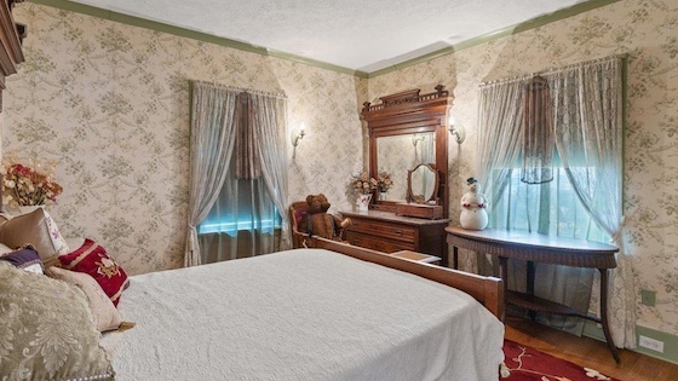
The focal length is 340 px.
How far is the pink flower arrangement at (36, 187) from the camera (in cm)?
220.9
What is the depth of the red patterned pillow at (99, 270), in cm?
148.2
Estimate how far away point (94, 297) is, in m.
1.255
